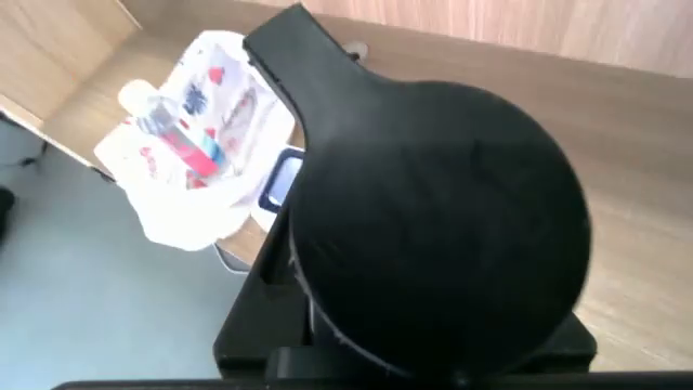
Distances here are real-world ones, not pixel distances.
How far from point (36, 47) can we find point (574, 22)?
97.2 centimetres

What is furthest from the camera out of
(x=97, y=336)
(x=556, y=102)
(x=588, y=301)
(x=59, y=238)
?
(x=59, y=238)

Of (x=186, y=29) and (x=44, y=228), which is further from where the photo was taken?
(x=44, y=228)

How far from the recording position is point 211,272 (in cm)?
133.6

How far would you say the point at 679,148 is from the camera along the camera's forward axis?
0.423m

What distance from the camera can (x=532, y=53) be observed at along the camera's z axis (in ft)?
1.797

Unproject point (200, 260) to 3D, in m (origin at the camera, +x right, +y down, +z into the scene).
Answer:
(-0.556, 0.257, 1.378)

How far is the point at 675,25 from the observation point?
399 millimetres

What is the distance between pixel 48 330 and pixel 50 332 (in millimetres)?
13

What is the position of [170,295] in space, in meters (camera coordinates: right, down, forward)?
(-0.653, 0.380, 1.333)

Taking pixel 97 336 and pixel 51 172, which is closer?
pixel 97 336

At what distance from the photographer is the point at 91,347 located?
4.278 feet

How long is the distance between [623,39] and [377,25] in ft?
1.245

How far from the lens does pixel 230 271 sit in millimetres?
1317

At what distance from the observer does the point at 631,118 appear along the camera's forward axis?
45.8 centimetres

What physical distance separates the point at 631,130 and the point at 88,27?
40.57 inches

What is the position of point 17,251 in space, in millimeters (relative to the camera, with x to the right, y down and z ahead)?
(-1500, 262, 1620)

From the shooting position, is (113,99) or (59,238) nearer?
(113,99)

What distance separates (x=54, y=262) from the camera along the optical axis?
1540 millimetres

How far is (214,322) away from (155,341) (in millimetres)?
237

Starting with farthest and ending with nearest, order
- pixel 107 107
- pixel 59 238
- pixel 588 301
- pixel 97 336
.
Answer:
1. pixel 59 238
2. pixel 97 336
3. pixel 107 107
4. pixel 588 301

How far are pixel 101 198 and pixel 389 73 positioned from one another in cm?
166.0

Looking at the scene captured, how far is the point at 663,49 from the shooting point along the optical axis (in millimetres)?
422
